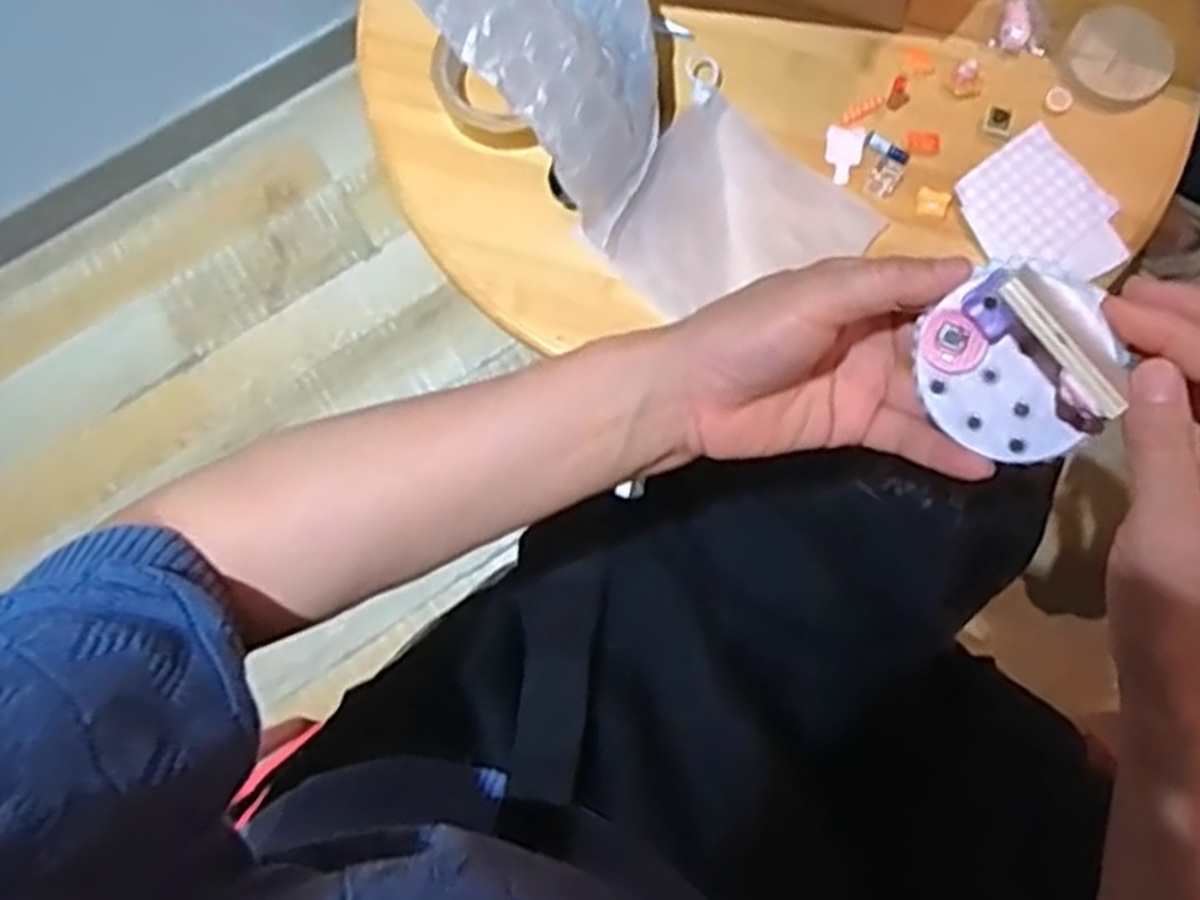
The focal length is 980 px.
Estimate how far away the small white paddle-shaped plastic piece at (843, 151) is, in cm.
64.4
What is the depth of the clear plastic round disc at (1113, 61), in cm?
65.0
